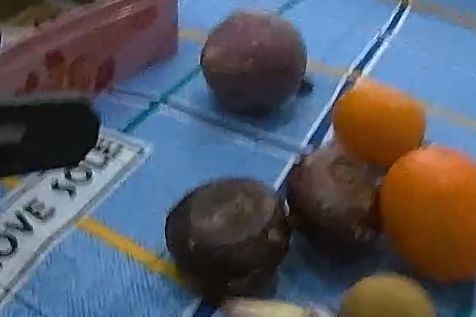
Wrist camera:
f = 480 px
(1) Sorting the yellow fruit at pixel <388, 302> and the large purple fruit at pixel <253, 58> by pixel x in ascending order, which comes first, the large purple fruit at pixel <253, 58> or the yellow fruit at pixel <388, 302>?
Solution: the large purple fruit
(2) In a top-bottom mirrored copy of this photo, which side shows the small orange at pixel <444, 214>, right or left?
Solution: right
(3) If both were identical tools, which would look smaller to this wrist camera, the yellow fruit at pixel <388, 302> or the large purple fruit at pixel <253, 58>?
Solution: the large purple fruit
(4) Assuming identical actual sizes, which would cover more pixels: the large purple fruit at pixel <253, 58> or the yellow fruit at pixel <388, 302>?
Solution: the yellow fruit
(5) If the yellow fruit at pixel <388, 302> got shoved away from the large purple fruit at pixel <253, 58>, would it move to the right from the camera's view?
Solution: yes
